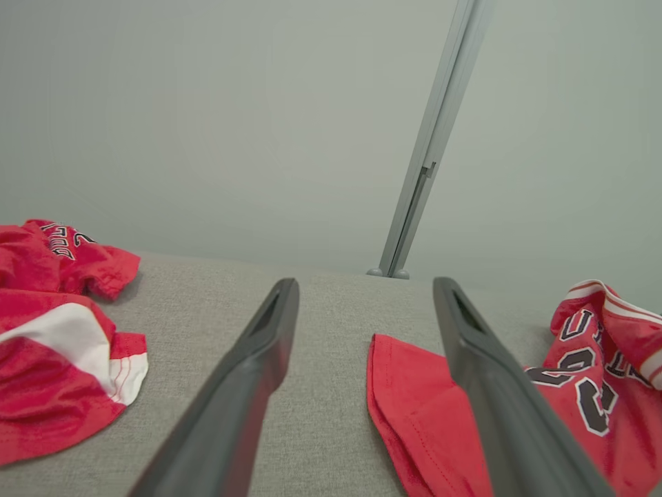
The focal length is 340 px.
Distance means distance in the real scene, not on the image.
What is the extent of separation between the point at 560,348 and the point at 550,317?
0.555ft

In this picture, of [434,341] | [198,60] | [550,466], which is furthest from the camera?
[198,60]

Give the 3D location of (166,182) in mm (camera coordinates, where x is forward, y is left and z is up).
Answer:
(643, 291, 117)

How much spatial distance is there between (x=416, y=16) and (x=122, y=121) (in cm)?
52.0

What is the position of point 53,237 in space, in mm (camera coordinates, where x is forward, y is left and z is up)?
(332, 252, 9)

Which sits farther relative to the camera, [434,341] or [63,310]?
[434,341]

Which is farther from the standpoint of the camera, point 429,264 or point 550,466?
point 429,264

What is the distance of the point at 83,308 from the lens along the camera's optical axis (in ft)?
0.747

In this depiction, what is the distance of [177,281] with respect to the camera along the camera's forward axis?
0.357m

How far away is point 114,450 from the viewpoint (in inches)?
7.41

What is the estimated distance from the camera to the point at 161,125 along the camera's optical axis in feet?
1.978

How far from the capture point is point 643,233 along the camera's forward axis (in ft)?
2.628

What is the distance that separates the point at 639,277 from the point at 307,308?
1.054 metres

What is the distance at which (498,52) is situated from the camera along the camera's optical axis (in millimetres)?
611

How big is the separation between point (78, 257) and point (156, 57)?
15.22 inches

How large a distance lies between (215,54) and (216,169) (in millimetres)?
183

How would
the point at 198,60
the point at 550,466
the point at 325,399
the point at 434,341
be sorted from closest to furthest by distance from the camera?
the point at 550,466
the point at 325,399
the point at 434,341
the point at 198,60

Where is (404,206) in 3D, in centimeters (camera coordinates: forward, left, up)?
(71.6, -15.8, 9.0)

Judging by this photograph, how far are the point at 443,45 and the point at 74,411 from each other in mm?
694

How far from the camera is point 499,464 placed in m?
0.056

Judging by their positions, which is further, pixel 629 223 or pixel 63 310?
pixel 629 223

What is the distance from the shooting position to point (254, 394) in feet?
0.238

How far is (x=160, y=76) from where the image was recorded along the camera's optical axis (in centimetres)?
57.3
